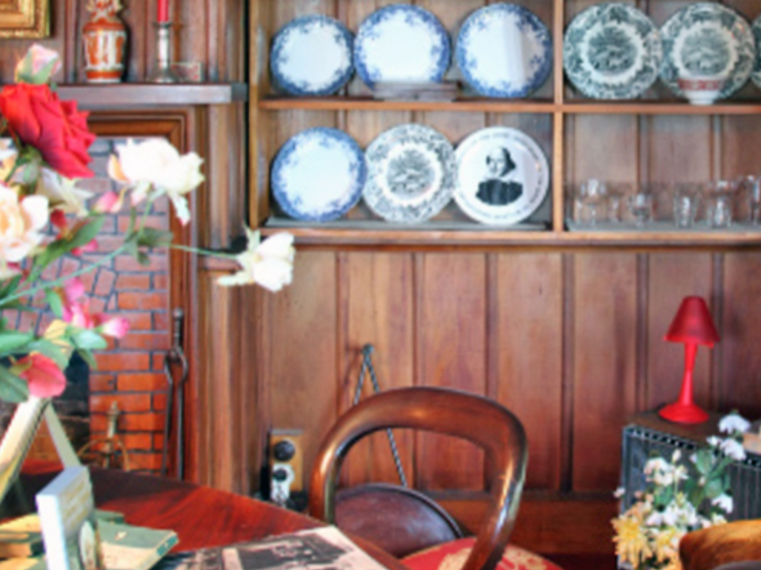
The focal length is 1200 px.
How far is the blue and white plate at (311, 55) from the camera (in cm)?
349.0
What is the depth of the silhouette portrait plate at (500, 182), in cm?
350.4
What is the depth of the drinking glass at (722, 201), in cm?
339.3
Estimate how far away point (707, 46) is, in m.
3.477
